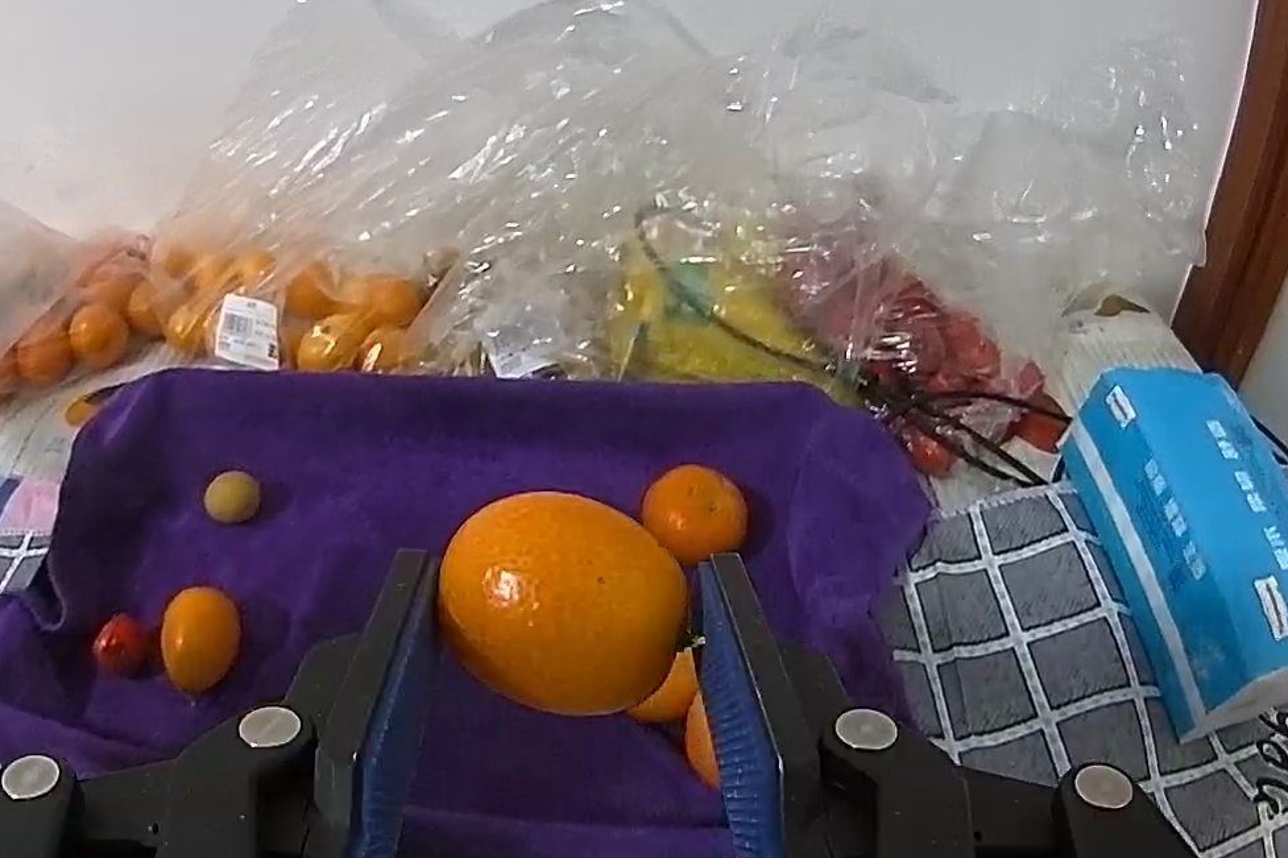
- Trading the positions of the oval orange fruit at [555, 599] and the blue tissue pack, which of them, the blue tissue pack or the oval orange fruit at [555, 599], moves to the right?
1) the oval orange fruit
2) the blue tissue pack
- 1
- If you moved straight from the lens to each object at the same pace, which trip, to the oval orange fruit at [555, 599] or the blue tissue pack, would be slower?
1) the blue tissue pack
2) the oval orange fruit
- 1
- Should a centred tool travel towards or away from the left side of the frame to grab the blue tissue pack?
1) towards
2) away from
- 2
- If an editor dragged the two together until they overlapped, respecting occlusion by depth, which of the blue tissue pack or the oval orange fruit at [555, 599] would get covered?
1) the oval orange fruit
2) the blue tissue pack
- 2
